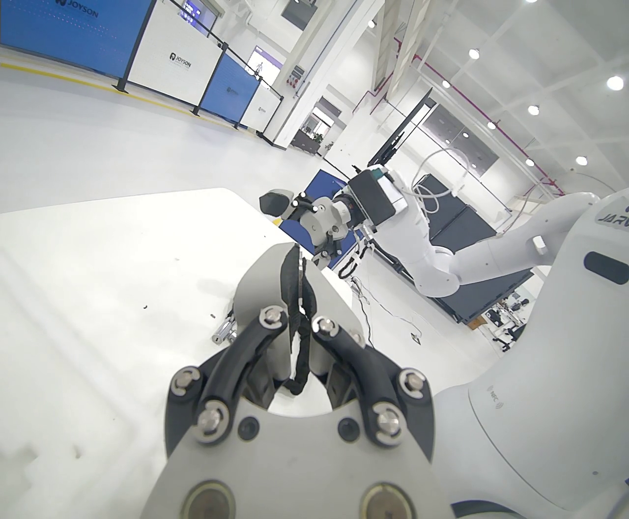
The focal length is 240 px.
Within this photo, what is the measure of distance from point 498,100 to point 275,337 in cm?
754.7

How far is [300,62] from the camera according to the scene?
15.073 feet

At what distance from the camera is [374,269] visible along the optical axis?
3.629 meters

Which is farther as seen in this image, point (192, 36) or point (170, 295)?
point (192, 36)

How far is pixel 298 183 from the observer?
4.303 metres

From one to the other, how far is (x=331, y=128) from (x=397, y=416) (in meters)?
7.606

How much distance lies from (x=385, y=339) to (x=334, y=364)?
2.299 meters

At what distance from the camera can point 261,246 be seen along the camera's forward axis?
2.233ft

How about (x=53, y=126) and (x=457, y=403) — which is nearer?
(x=457, y=403)

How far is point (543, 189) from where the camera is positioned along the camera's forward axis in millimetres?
5611

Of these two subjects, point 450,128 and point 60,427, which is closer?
point 60,427

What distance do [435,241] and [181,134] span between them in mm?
3811

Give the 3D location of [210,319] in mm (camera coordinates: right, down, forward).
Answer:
(-147, 92, 381)

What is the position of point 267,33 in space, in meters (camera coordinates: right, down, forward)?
(-0.754, -5.271, 5.083)

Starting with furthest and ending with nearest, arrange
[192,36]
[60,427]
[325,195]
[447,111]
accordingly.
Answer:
[447,111], [192,36], [325,195], [60,427]

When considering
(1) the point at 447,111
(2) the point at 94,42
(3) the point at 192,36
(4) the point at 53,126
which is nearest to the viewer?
(4) the point at 53,126

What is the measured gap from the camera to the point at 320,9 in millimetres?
4024

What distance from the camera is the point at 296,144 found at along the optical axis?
6.423 m

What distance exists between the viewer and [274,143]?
212.96 inches

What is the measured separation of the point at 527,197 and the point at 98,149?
27.306 ft

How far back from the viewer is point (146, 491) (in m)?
0.191

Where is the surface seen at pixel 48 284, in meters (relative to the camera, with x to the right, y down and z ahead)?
(-0.305, 0.025, 0.264)

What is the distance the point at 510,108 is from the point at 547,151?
1.377 metres
